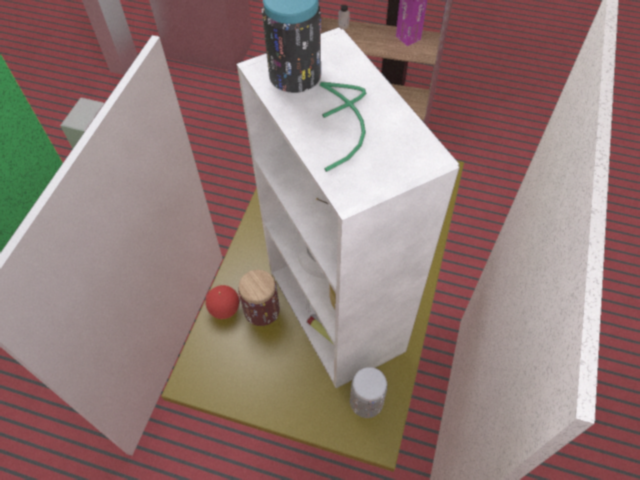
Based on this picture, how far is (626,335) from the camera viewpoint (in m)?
2.33

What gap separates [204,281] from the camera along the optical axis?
7.835ft

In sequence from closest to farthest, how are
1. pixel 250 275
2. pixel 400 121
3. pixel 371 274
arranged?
pixel 400 121
pixel 371 274
pixel 250 275

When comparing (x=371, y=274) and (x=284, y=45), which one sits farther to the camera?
(x=371, y=274)

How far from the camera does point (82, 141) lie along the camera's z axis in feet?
4.53

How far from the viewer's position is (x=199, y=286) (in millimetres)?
2346

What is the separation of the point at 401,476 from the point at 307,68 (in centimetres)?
164.5

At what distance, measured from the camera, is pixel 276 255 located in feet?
4.47

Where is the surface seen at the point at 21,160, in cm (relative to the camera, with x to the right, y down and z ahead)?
(-111.2, -29.6, 221.6)

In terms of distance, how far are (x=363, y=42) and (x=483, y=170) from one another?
0.86m

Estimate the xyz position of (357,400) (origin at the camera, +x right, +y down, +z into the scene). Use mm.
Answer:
(73, 314, 1165)

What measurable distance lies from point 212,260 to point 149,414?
0.63 metres

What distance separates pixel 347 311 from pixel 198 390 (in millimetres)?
471

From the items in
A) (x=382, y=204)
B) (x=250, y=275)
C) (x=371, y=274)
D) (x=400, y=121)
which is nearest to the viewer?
(x=382, y=204)

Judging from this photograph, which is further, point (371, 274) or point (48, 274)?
point (48, 274)

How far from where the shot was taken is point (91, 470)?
6.807 ft

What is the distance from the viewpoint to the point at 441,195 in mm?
823

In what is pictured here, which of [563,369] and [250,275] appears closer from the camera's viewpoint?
[563,369]

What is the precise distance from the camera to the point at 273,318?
1.34m

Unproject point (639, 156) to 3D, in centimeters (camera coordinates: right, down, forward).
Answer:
(151.4, -39.6, 282.1)

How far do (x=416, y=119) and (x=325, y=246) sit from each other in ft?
0.84

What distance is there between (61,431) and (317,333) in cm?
132.8

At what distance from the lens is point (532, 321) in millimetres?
1056
